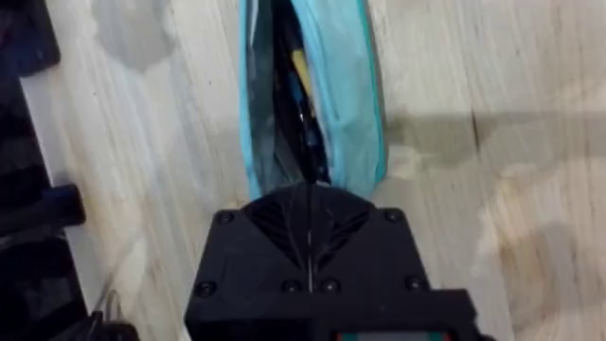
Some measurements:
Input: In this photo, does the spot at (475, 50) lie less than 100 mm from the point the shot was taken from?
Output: no
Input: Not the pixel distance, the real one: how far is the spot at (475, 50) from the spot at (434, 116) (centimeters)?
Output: 5.3 cm
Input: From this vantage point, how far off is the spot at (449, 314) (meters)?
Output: 0.096 m
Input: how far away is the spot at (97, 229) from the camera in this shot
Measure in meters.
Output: 0.387 m
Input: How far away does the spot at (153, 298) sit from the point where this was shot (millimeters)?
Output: 376 mm
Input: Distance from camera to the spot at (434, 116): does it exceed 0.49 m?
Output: no
